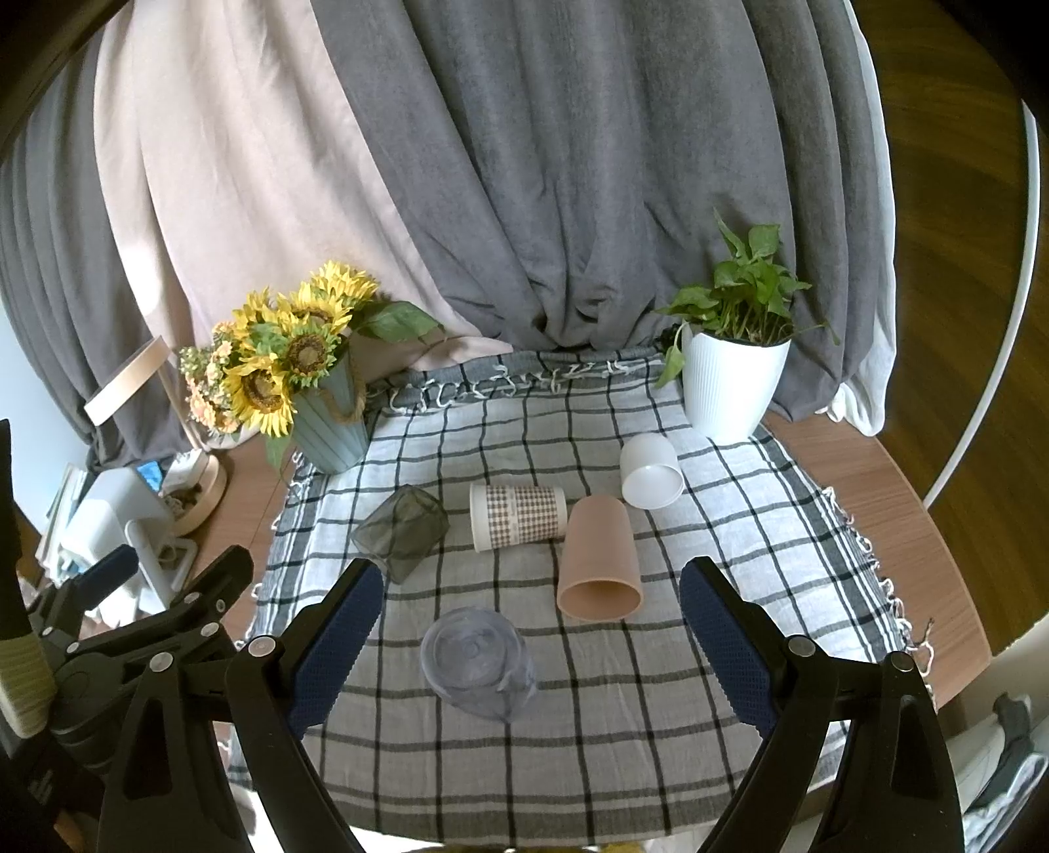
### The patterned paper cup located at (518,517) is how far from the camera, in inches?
About 14.7 in.

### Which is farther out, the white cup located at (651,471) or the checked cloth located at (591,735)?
The white cup.

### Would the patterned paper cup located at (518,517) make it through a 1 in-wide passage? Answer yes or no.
No.

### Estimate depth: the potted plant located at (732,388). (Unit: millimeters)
About 407 mm.

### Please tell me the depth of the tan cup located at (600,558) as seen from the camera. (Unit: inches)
About 12.3 in.

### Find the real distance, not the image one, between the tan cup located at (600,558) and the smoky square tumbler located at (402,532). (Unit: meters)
About 0.214 m.

